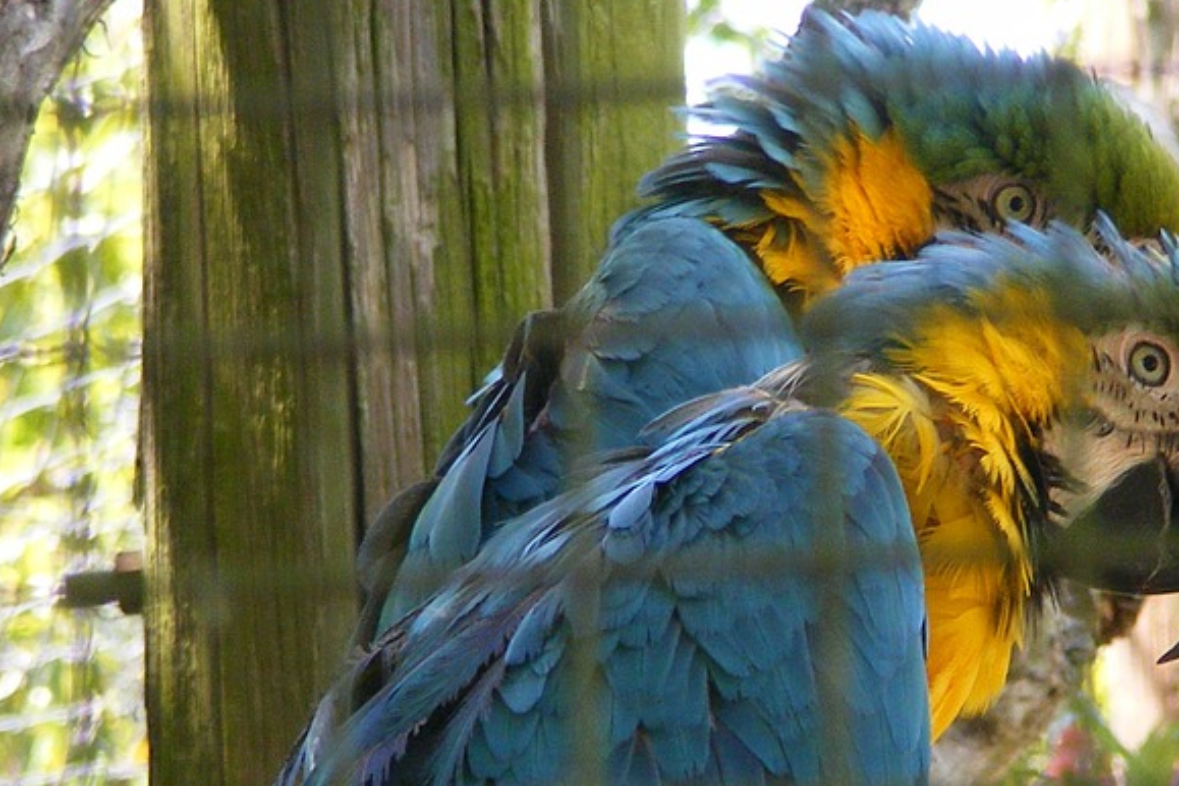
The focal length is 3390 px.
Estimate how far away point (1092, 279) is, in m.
0.800
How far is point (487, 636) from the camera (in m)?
0.740
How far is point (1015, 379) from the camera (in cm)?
79.5
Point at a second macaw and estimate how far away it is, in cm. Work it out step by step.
Location: (782, 225)
Edges: (361, 554), (1080, 70)
Span in pixels = √((1080 - 361)² + (554 - 70)²) = 867 px
Actual span ≈ 23.0 cm
Distance = focal length × actual span / span in pixels = 3390 × 23.0 / 867 = 89.9 cm
